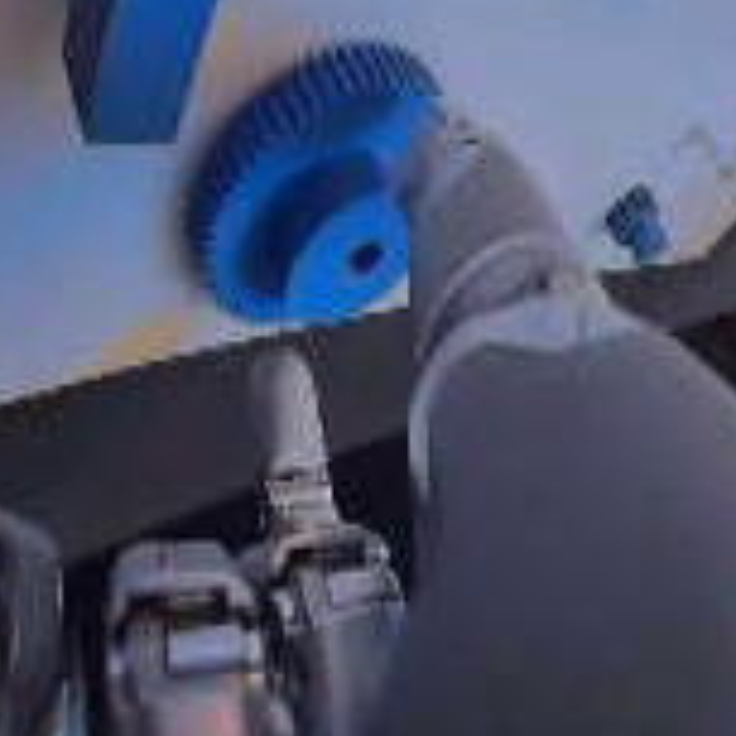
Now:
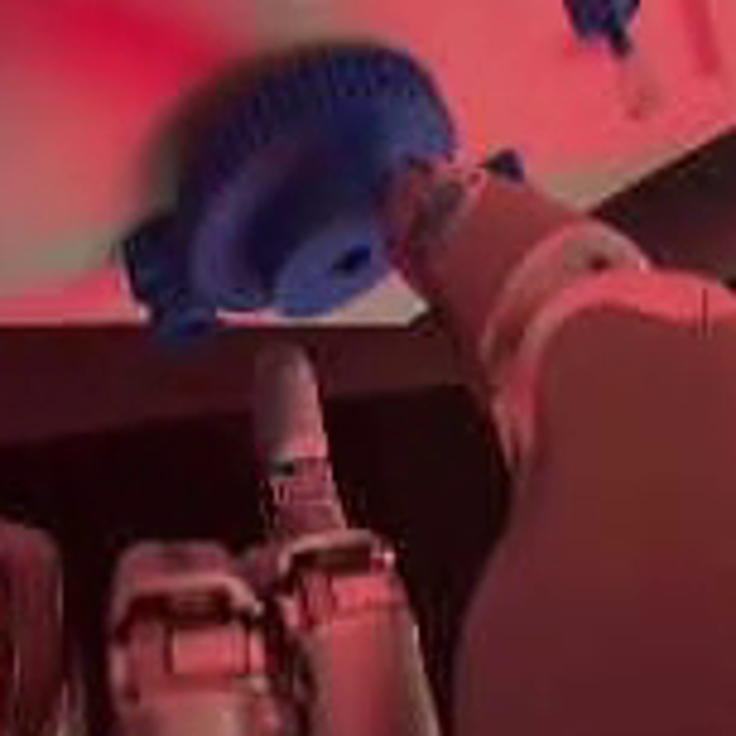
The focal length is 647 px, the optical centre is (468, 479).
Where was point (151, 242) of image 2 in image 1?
[627, 208]
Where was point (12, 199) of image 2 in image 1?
[576, 192]
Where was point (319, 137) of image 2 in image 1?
moved
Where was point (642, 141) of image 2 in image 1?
out of view
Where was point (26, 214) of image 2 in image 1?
[575, 201]
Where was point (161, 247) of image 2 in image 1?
[634, 209]
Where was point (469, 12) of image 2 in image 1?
out of view
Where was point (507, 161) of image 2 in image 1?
out of view
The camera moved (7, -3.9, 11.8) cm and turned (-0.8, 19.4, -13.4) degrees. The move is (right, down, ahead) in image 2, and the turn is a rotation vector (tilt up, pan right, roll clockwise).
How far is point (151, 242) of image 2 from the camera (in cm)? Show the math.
Same point in image 1: (627, 208)
Lens distortion: too large to triangulate
Depth by eye ≈ 13.4 cm
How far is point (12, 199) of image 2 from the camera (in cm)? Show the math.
Same point in image 1: (576, 192)
Lens distortion: too large to triangulate
Depth by eye ≈ 10.3 cm
